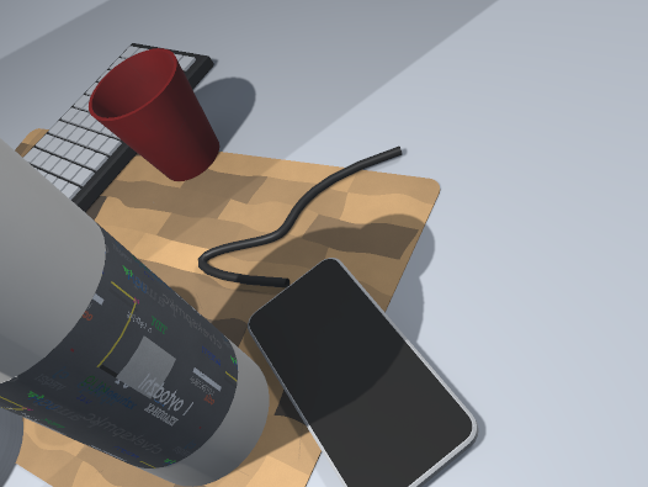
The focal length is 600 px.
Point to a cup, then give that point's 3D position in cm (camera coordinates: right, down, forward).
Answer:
(160, 121), at (-12.5, -9.3, 46.7)

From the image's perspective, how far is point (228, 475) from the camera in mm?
349

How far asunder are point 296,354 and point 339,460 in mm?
74

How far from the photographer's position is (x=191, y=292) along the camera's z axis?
446 millimetres

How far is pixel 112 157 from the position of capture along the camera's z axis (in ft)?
1.847

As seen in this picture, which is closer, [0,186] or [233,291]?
[0,186]

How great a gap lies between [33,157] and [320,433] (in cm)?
44.2

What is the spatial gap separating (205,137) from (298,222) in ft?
0.412

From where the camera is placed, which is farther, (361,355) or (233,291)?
(233,291)

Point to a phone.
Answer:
[361,387]

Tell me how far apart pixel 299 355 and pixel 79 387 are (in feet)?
0.474

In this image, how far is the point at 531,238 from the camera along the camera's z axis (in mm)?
364

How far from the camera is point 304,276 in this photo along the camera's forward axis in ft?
1.320

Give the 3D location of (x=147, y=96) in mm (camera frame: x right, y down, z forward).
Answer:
(-151, -125, 524)

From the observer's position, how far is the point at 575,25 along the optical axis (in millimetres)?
455

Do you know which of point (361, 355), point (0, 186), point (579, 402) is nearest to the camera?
point (0, 186)

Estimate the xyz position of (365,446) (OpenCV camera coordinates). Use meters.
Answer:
(0.022, 0.110, 0.319)

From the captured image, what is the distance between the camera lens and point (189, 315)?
31.1 centimetres

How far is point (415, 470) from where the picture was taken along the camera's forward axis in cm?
30.1
